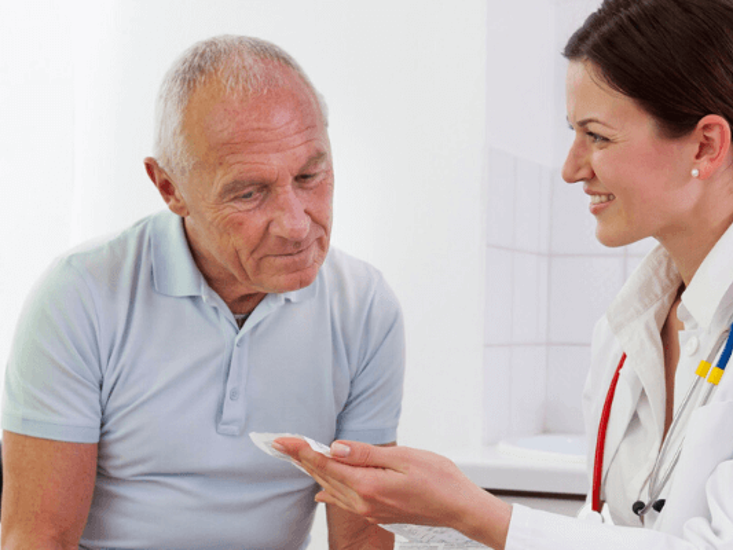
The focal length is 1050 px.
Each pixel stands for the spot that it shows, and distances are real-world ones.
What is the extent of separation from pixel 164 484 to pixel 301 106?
57 centimetres

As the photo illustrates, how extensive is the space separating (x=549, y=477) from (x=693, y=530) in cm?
111

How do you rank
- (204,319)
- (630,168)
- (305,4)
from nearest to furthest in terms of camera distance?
(630,168) → (204,319) → (305,4)

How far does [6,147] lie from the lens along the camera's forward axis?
2.36 meters

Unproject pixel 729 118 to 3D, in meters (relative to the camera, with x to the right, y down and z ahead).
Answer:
(0.44, -0.19, 1.27)

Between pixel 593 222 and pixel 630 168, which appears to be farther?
pixel 593 222

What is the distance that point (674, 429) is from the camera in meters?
1.31

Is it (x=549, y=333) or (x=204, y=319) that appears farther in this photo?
(x=549, y=333)

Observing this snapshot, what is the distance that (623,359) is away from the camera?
156cm

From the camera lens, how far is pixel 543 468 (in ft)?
7.27

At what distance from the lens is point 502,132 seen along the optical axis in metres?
2.76

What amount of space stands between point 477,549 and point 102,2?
6.40 feet

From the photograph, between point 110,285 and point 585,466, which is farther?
point 585,466

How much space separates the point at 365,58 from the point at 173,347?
4.34ft

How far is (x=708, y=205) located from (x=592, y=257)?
1685 millimetres

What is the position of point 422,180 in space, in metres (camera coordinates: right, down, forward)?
(0.14, -0.23, 2.62)

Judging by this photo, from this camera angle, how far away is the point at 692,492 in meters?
1.17

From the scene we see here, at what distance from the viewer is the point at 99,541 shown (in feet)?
5.09

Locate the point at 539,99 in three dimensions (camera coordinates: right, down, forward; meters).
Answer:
(0.50, -0.50, 3.01)

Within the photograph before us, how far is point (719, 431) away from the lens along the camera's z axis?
3.79 ft

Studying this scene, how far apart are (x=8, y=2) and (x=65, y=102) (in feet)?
1.13

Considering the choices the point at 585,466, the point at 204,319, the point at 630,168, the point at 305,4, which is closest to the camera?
the point at 630,168

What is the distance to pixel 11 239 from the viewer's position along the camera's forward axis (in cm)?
241
